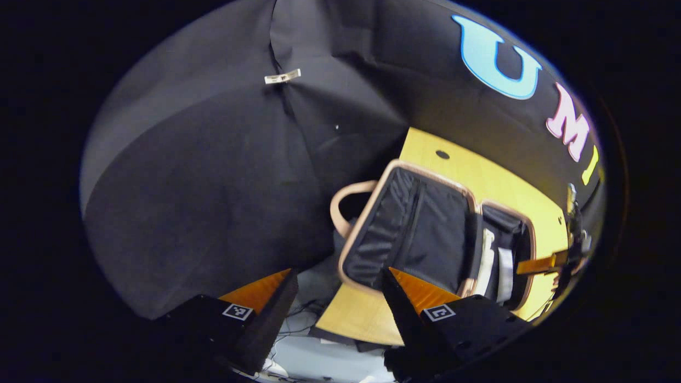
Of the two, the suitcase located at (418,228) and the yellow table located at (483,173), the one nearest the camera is the suitcase.
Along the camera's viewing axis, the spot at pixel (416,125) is 567 mm out.
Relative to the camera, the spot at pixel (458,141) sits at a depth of 529 mm.
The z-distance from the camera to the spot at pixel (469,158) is 551 mm.
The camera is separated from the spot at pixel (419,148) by 559 mm.
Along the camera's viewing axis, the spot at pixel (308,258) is 792 mm out.
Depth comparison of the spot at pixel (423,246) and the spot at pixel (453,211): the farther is the spot at pixel (453,211).
